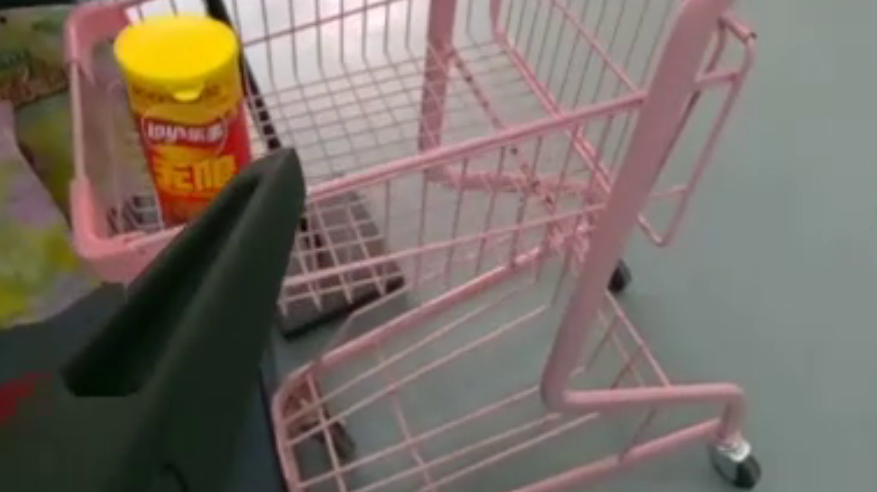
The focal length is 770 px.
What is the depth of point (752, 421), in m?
1.24
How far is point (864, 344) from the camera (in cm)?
133.5
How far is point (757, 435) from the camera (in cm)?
122.4
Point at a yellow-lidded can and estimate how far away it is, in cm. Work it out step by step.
Position in the image: (177, 52)
Endpoints: (138, 128), (243, 98)
Span in pixels = √((243 − 138)² + (128 − 98)²) = 109 px
Physical span ≈ 6.7 cm
Depth = focal length × physical span ÷ span in pixels = 770 × 6.7 ÷ 109 = 47.3 cm
